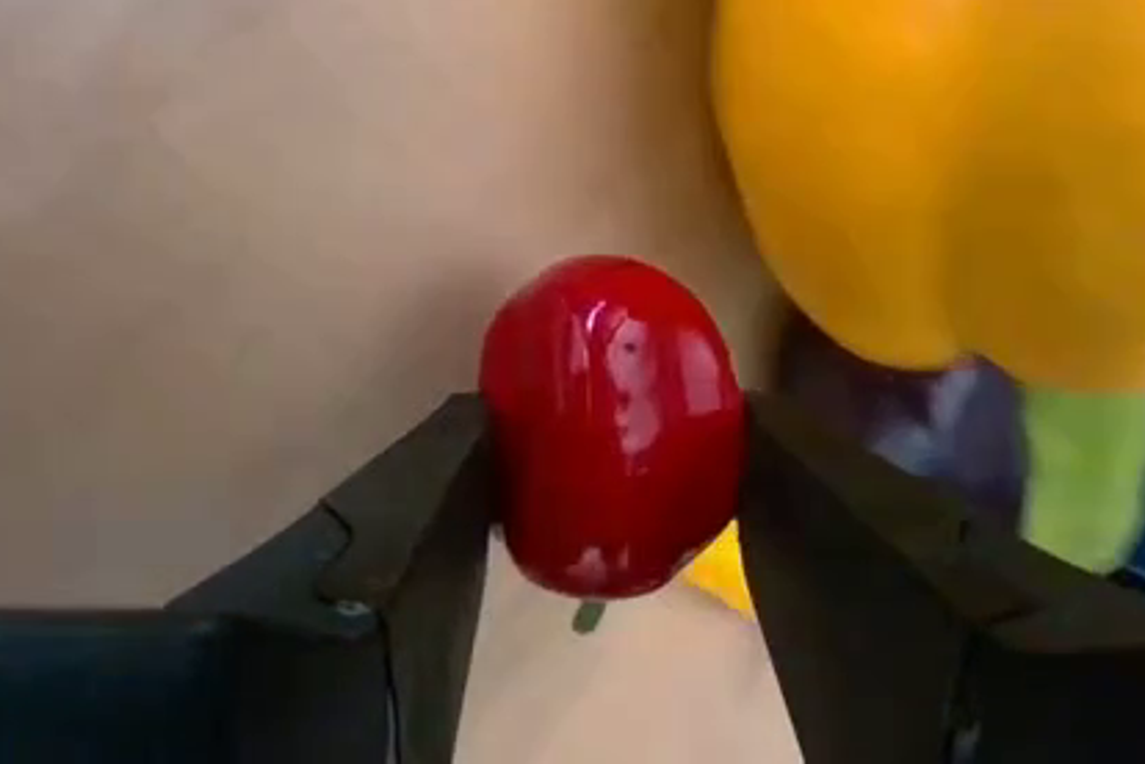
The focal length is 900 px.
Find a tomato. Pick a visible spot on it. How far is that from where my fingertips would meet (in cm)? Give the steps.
Where the fingertips would meet: pixel (585, 432), depth ≈ 11.0 cm
Tomato: pixel (609, 372), depth ≈ 9.9 cm
Forward = object depth - fingertip depth = 9.9 - 11.0 = -1.1 cm
Right of the fingertips ≈ 0.2 cm
Down from the fingertips ≈ -0.8 cm
Straight-line distance = √(forward² + right² + down²) = √((-1.1)² + 0.2² + (-0.8)²) = 1.4 cm
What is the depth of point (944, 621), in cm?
5.7
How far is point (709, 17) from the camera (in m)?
0.136
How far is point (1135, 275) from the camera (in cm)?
10.0
